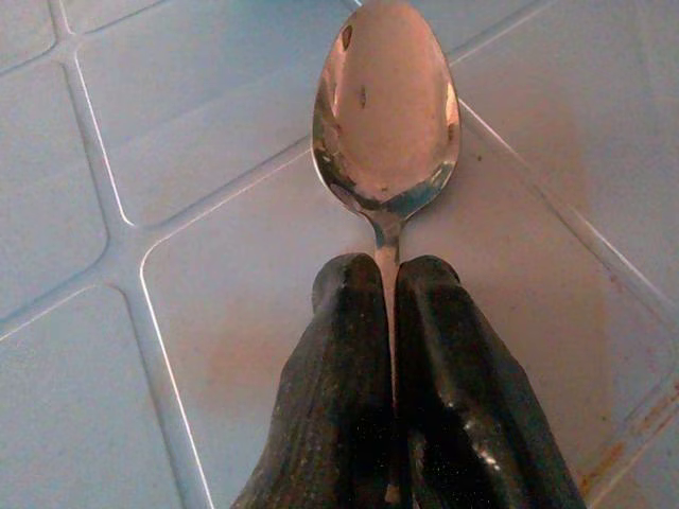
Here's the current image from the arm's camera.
Input: If I'm looking through this camera, how far away is the metal spoon near <386, 110>?
Output: Around 11.4 cm
Input: Estimate how far the metal spoon near <386, 110> lies from the point at <5, 208> in the physical scene.
Output: Around 10.8 cm
Input: What is the Euclidean distance between the point at <158, 389> and the point at <108, 205>?
Output: Around 5.4 cm
Input: What distance separates the point at <81, 311> from the camera?
Output: Around 10.0 cm
